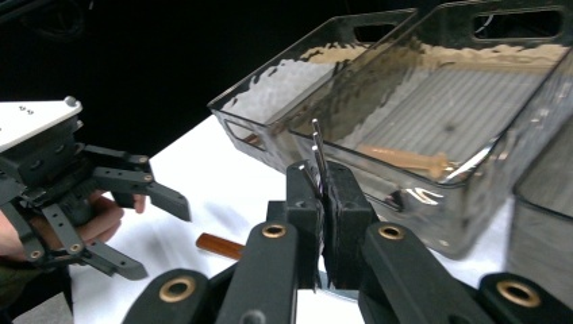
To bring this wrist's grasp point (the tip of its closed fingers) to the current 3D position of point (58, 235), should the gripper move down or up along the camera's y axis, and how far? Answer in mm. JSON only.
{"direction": "down", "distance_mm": 43}

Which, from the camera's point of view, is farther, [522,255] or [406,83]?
[406,83]

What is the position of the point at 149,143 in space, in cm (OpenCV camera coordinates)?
(-49.9, -7.1, 107.2)

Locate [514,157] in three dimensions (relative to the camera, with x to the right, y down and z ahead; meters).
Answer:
(0.154, -0.004, 0.196)

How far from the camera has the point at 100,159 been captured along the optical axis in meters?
0.253

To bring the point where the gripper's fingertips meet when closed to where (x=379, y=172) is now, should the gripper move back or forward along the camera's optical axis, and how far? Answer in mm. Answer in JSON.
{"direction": "forward", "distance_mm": 87}

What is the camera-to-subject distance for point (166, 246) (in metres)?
0.333

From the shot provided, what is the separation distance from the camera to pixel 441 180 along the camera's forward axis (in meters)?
0.247

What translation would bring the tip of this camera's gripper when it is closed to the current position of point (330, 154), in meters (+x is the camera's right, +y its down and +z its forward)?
(0.027, -0.015, 0.124)

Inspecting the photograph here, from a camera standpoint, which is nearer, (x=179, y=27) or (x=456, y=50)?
(x=456, y=50)

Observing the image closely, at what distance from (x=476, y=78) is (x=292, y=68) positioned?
0.818ft

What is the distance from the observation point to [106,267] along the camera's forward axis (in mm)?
201

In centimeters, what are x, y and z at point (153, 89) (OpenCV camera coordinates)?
(-46.3, -25.8, 102.5)

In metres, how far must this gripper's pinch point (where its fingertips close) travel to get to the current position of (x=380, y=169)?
0.099

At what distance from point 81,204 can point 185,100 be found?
91.3 centimetres

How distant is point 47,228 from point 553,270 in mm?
323

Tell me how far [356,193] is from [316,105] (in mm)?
225

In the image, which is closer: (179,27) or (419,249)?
(419,249)

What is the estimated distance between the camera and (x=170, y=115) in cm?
108.3

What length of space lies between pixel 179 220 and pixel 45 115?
7.43 inches

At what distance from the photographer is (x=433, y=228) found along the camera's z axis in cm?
19.7

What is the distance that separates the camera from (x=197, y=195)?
0.384m

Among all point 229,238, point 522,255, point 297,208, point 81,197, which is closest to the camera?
point 297,208

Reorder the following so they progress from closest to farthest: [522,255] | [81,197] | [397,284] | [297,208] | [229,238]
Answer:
1. [397,284]
2. [297,208]
3. [522,255]
4. [81,197]
5. [229,238]

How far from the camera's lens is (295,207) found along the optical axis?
0.076 m

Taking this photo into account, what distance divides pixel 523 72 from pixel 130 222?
20.04 inches

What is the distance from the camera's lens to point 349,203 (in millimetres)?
78
